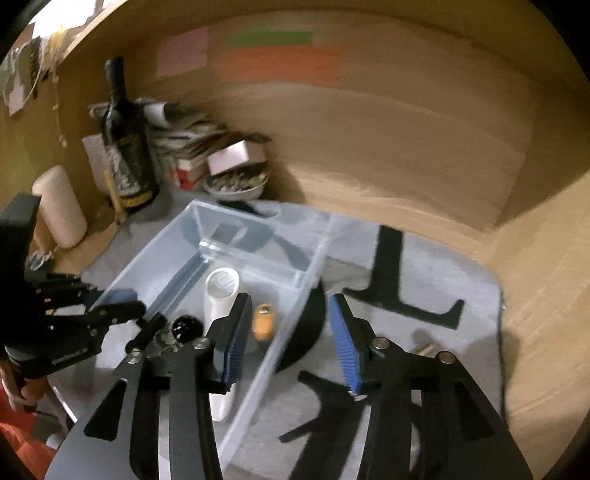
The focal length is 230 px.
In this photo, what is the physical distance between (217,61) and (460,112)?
15.42 inches

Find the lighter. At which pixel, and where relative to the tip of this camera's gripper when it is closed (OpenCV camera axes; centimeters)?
(263, 320), offset (-1.8, 1.3, 1.2)

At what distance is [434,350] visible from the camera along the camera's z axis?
19.7 centimetres

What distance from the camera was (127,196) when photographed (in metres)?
0.28

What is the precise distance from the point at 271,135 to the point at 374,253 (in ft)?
0.82

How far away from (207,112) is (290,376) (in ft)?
1.43

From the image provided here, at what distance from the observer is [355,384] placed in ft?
0.21

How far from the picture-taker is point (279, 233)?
225mm

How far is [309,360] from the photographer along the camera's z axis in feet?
0.65

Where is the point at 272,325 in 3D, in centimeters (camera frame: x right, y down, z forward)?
(-1.1, 5.2, 14.2)

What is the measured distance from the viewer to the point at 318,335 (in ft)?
0.72

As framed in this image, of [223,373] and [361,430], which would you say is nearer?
[223,373]

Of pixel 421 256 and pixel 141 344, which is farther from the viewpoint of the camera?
pixel 421 256

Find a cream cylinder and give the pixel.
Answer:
(60, 207)

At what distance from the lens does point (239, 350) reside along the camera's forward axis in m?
0.08

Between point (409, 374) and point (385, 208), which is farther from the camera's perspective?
point (385, 208)

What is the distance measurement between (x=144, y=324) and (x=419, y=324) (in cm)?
30.2

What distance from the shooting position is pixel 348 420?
0.15 meters

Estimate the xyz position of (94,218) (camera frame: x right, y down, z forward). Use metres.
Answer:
(-0.414, -0.056, 0.350)
